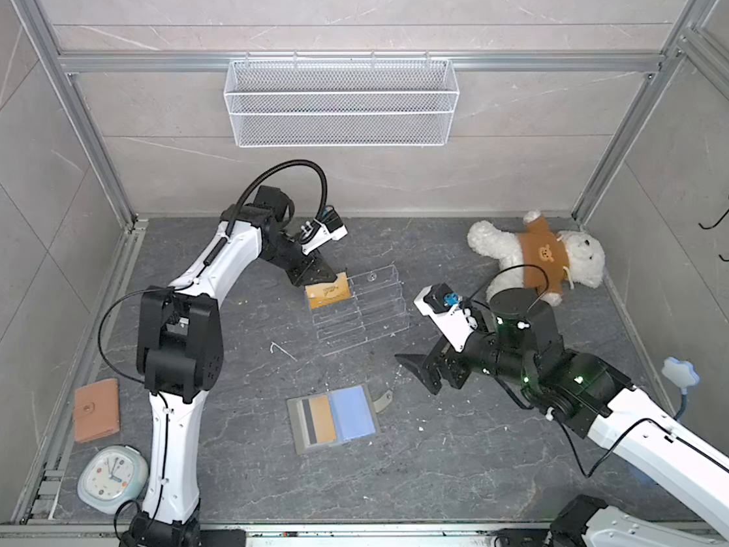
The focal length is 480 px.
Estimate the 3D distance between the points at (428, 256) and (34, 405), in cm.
87.9
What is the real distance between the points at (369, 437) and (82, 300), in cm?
69.3
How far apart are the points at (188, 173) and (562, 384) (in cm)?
94.1
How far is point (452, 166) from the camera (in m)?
1.158
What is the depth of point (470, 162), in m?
1.150
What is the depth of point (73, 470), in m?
0.832
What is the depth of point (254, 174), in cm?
117.5
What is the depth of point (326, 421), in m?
0.886
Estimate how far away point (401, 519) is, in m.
0.793
